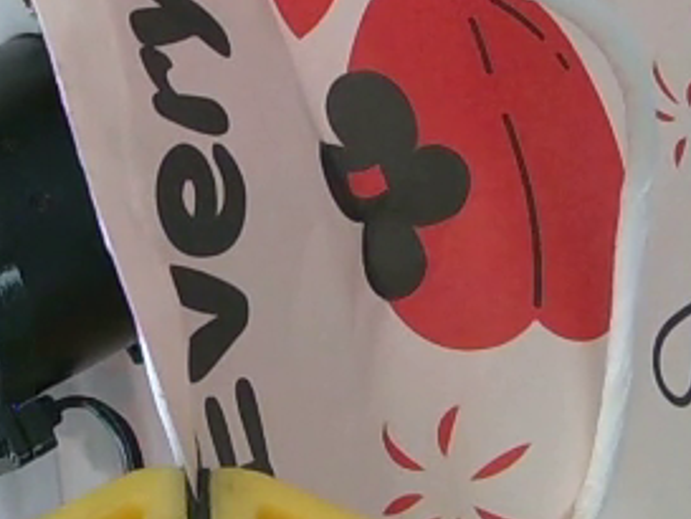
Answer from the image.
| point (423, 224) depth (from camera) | 14cm |
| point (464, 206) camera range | 14cm |
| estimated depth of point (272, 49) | 12cm |
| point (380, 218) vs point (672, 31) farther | point (672, 31) |
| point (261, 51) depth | 12cm |
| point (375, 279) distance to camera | 13cm |
